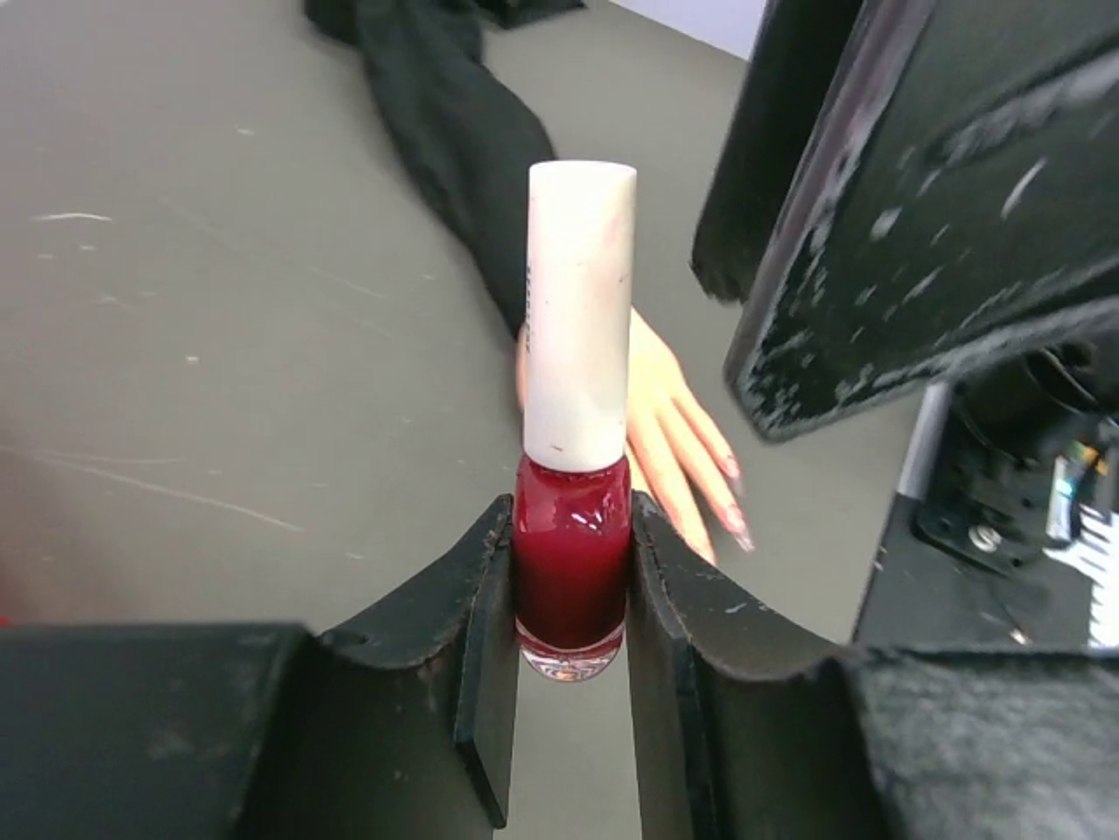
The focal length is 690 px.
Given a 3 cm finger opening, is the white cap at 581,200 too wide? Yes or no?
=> No
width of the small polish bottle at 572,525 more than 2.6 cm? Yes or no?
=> No
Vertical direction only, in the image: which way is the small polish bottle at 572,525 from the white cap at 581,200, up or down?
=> Down
